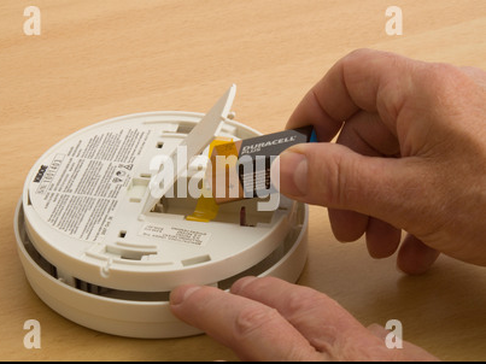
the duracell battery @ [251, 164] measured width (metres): 0.027
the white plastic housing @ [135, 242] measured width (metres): 0.126
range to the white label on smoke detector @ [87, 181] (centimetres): 54.8
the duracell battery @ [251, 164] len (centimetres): 5.2
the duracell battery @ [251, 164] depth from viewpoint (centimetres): 52.3
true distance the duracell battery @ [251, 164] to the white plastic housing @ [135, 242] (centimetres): 6.1
